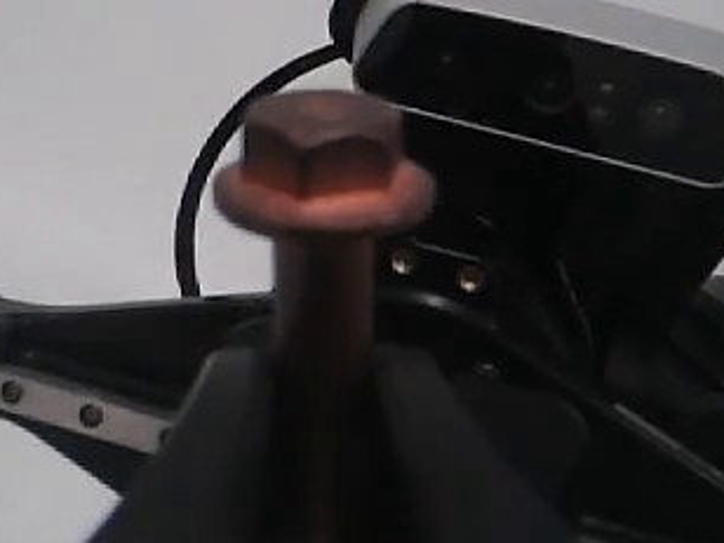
Input: At what distance from the camera does the bolt located at 318,287 appear, in cm? Round it.
Output: Approx. 10 centimetres.
Input: please estimate depth for the surface at 243,459
Measure in cm. Round it.
Output: Approx. 9 centimetres.
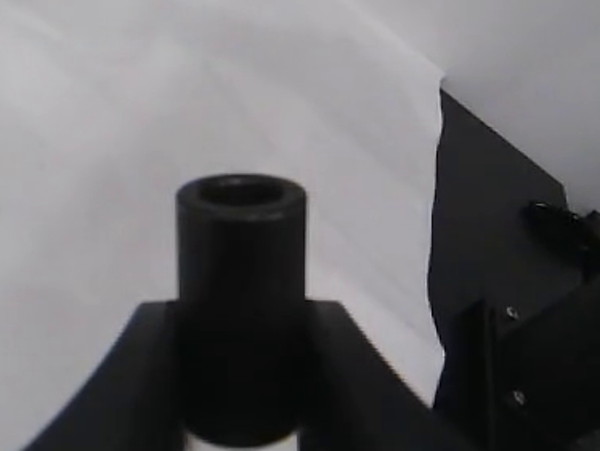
Input: At what distance from the camera does the surface at 159,2 appear, in cm? Round it.
Output: Approx. 49 centimetres.
Input: please estimate depth for the upright sleeve located at 243,320
Measure in cm. Round it.
Output: Approx. 11 centimetres.
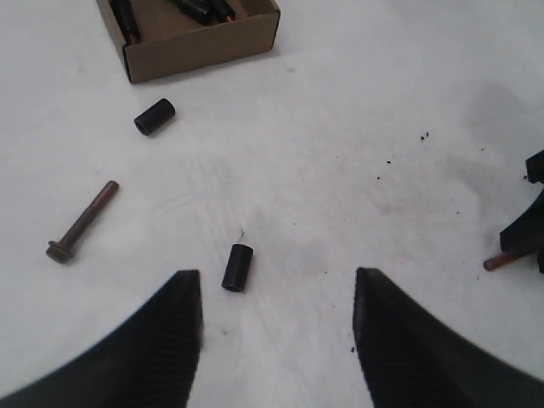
Input: At what distance from the camera does the black sleeve located at 238,267 appear, in cm? Round it.
Output: Approx. 32 centimetres.
Input: please estimate depth for the cardboard box located at 200,42
Measure in cm. Round it.
Output: Approx. 38 centimetres.
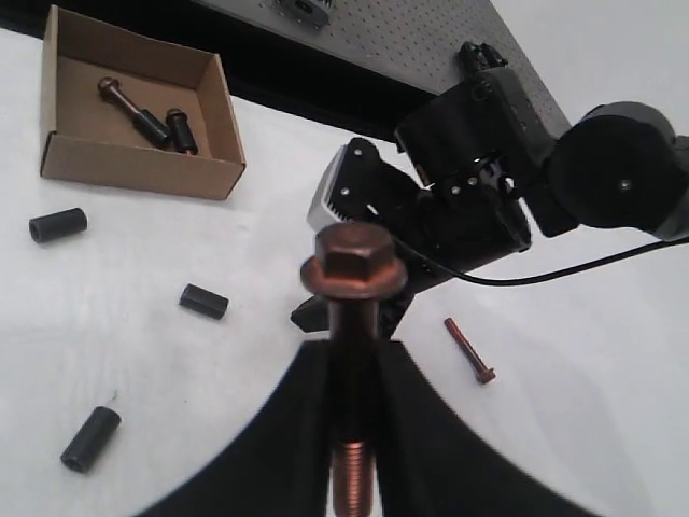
Input: At what distance from the camera does the copper-coloured bolt located at 350,322 appear, in cm? Round it.
Output: Approx. 10 centimetres.
Input: please estimate depth for the surface at 226,270
Measure in cm. Round it.
Output: Approx. 44 centimetres.
